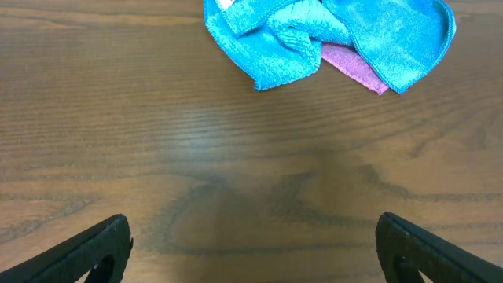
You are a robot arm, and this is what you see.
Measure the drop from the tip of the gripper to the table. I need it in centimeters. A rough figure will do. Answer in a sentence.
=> I'd estimate 9 centimeters.
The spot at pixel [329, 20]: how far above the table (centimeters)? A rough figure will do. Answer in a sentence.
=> It's 3 centimeters up.
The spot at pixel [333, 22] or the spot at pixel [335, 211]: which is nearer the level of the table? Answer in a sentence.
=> It's the spot at pixel [335, 211].
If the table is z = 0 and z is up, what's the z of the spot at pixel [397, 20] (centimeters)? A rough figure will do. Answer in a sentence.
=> Its height is 3 centimeters.
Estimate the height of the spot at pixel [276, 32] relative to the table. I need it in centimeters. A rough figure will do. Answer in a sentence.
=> It's 2 centimeters up.
